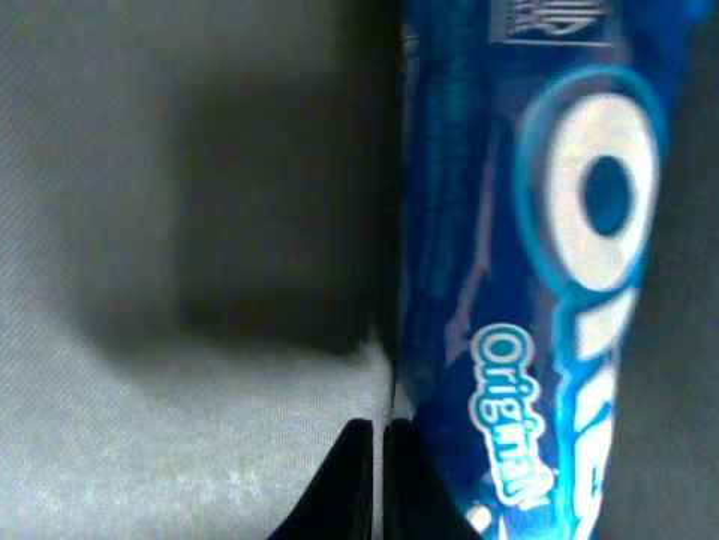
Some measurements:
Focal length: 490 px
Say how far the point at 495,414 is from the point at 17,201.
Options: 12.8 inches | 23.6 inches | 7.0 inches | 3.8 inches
3.8 inches
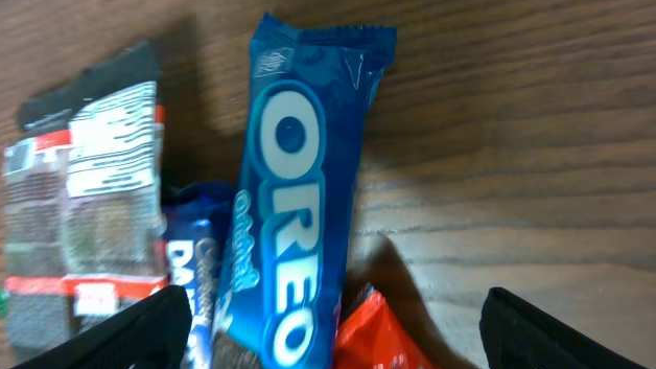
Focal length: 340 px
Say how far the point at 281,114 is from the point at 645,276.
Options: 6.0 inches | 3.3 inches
6.0 inches
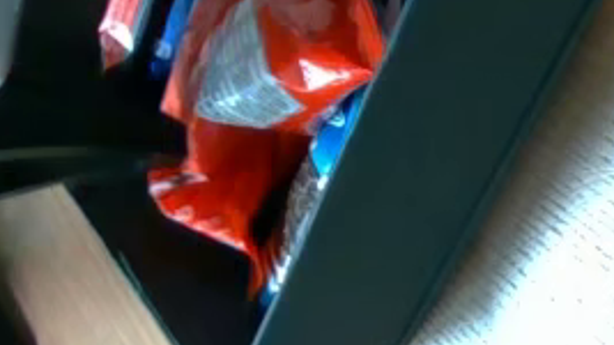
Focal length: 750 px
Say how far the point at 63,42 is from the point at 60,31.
0.2 inches.
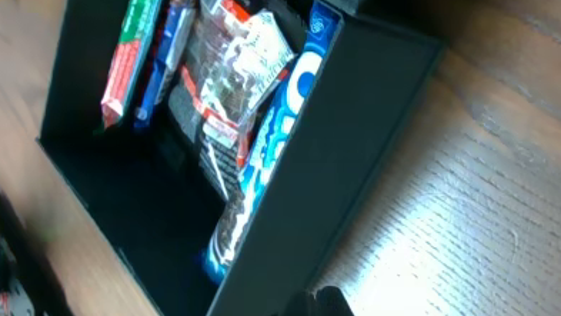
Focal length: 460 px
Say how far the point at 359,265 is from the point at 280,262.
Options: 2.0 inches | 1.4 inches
2.0 inches
